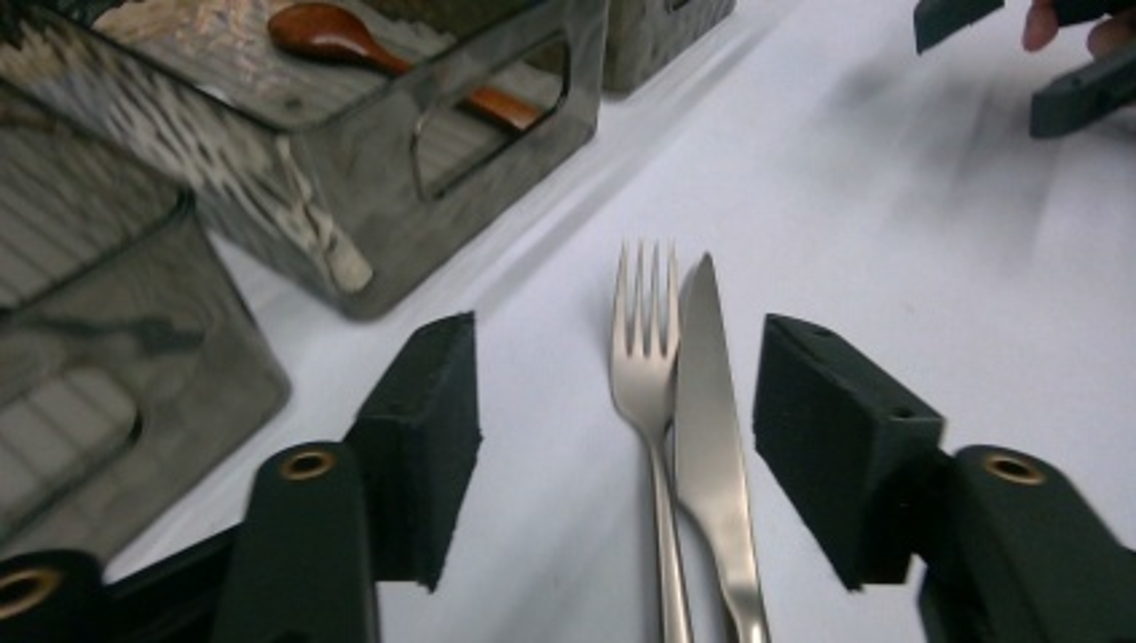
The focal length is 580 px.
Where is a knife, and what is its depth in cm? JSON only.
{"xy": [711, 488], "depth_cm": 16.5}
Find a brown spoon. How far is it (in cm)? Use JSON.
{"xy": [317, 30], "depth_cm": 29.6}
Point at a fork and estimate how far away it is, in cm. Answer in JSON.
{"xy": [644, 352], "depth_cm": 19.3}
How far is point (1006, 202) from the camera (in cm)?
26.1
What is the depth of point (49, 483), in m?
0.158
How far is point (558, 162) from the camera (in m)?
0.255
